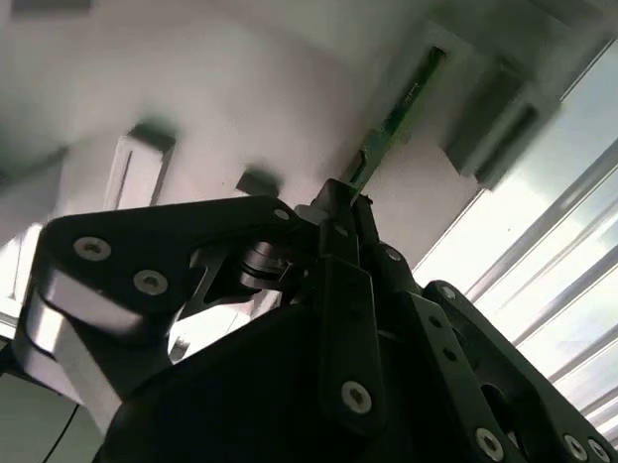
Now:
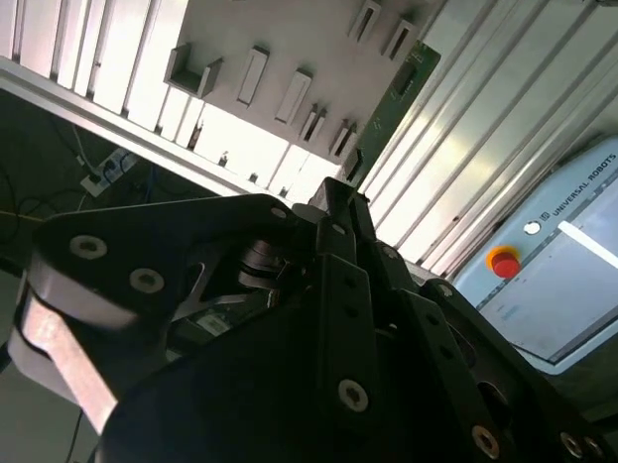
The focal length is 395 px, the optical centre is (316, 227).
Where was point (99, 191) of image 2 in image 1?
hidden
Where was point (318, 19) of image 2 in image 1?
[285, 70]
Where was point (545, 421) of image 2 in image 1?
on the gripper
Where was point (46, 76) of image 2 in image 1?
out of view
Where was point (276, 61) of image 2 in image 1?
[190, 165]
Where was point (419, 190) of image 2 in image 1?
hidden
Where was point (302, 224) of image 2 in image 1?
on the gripper
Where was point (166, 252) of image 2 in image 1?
on the gripper
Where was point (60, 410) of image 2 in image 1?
out of view
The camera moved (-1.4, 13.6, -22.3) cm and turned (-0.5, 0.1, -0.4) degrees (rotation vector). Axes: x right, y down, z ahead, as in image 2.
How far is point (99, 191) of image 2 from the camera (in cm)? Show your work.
Match in image 1: hidden, so can't triangulate
Estimated depth: about 140.1 cm
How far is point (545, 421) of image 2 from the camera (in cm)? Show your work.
Match in image 1: it moves with the camera, so can't triangulate
Estimated depth: about 8.4 cm
